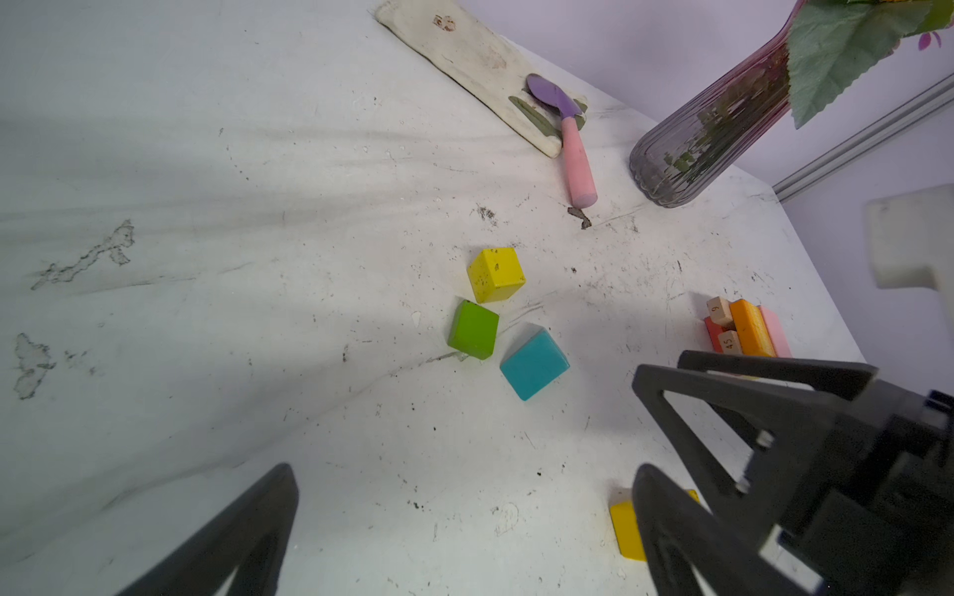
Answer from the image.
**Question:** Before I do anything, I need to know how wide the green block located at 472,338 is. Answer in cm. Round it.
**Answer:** About 3cm

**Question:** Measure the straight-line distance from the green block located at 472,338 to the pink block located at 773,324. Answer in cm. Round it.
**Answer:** About 35cm

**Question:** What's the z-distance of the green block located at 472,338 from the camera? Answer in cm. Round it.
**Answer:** About 23cm

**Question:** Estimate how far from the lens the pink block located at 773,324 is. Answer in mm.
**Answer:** About 363mm

